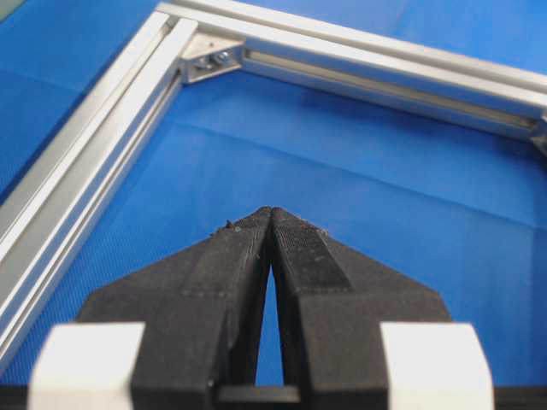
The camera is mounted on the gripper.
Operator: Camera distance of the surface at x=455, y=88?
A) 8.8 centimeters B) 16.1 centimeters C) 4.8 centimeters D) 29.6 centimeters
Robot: D
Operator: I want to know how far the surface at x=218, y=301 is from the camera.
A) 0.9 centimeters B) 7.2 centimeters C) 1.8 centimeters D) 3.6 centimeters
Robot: B
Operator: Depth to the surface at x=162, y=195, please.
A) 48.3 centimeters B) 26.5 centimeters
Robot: B
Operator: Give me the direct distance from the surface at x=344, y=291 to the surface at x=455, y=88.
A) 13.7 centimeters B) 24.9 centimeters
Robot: B
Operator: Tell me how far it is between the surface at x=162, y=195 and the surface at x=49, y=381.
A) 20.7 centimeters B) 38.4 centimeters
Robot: A
